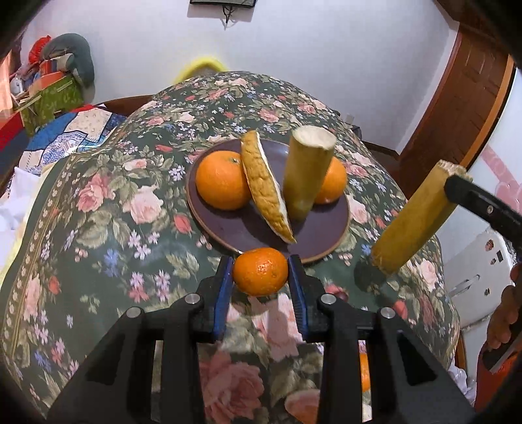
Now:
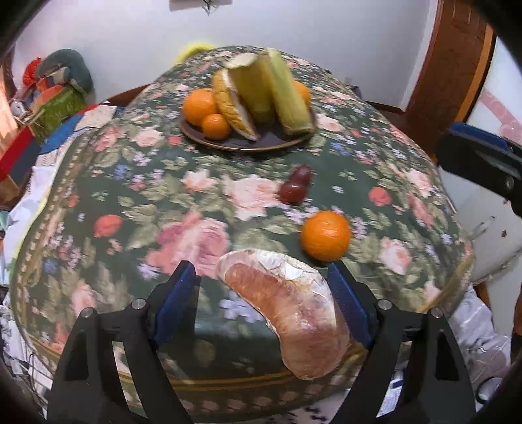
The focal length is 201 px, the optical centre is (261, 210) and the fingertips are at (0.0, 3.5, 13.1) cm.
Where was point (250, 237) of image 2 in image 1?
[285, 380]
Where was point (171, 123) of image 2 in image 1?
[175, 189]
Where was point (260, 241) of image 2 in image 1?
[294, 382]
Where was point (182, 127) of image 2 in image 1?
[190, 200]
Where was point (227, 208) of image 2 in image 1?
[259, 347]
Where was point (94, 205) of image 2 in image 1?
[85, 313]
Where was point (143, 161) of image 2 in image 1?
[140, 251]
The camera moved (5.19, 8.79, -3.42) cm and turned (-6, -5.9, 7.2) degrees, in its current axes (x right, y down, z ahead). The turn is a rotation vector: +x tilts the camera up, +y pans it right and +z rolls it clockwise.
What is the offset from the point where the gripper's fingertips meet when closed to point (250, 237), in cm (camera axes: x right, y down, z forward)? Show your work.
Match in image 1: (285, 380)
Lens distortion: too large to triangulate
Depth ≈ 14.9 cm
Right of the camera = (x - centre x) × depth / focal length = (250 - 261) × 14.9 / 201 = -0.8 cm
Down from the camera = (y - centre y) × depth / focal length = (237 - 210) × 14.9 / 201 = 2.0 cm
From the fingertips = (right, down, depth) - fingertips = (-0.8, 2.0, 14.9) - (0.0, 3.5, 13.1) = (-0.8, -1.5, 1.8) cm
Between the fingers? no
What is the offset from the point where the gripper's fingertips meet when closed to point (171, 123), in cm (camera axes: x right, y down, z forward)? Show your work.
Match in image 1: (175, 189)
Lens distortion: too large to triangulate
Depth ≈ 24.4 cm
Right of the camera ≈ -12.7 cm
Down from the camera ≈ -12.2 cm
From the fingertips = (right, down, depth) - fingertips = (-12.7, -12.2, 24.4) - (0.0, 3.5, 13.1) = (-12.7, -15.7, 11.3) cm
Between the fingers? no
